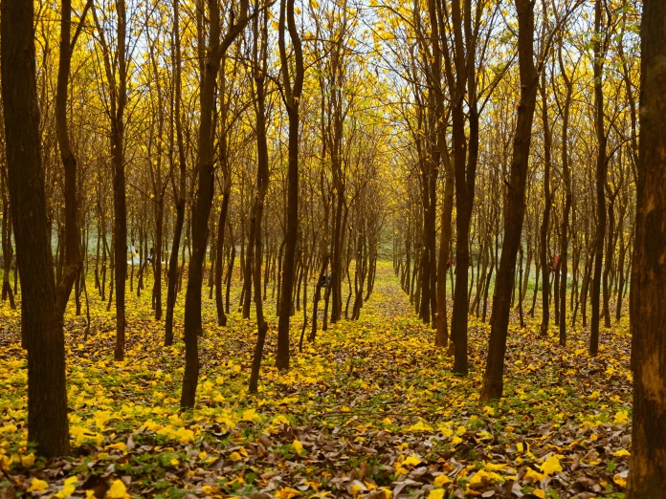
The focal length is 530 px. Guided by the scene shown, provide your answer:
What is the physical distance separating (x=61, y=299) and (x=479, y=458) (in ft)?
19.3

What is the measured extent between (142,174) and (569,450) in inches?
771

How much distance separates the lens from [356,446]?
225 inches

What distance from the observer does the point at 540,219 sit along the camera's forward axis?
28.2 metres

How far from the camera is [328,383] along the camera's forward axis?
391 inches

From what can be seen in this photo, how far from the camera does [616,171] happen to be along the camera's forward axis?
21700 millimetres

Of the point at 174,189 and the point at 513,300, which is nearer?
the point at 174,189

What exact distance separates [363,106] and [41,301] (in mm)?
12599

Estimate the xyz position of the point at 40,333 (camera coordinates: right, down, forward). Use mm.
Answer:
(-2312, 662, 4180)

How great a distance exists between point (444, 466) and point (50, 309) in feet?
12.3

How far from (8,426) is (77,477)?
116 centimetres

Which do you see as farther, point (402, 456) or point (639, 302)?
point (402, 456)

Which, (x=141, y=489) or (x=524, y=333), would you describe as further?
(x=524, y=333)

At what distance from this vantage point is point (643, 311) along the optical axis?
3.49 meters

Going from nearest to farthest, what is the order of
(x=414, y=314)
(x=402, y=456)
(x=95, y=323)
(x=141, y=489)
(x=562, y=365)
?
(x=141, y=489), (x=402, y=456), (x=562, y=365), (x=95, y=323), (x=414, y=314)

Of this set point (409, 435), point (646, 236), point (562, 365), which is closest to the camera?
point (646, 236)

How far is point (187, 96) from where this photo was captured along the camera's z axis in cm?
1554

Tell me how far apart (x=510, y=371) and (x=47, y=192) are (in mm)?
12360

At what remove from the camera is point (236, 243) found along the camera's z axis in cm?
5615

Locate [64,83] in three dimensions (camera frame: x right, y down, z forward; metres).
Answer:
(-4.09, -2.53, 8.06)

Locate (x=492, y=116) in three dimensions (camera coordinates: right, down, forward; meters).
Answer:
(5.70, -4.77, 18.75)

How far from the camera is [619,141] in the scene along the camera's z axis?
1580 centimetres

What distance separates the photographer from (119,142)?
10.7 metres
